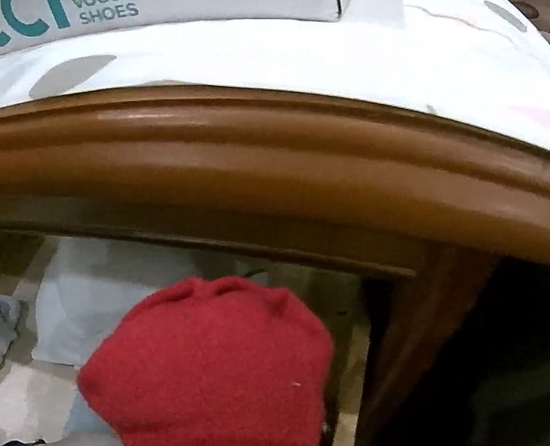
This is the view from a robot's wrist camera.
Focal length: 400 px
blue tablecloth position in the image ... Blue tablecloth not found.
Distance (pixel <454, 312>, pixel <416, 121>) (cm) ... 10.9
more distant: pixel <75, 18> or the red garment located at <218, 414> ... pixel <75, 18>
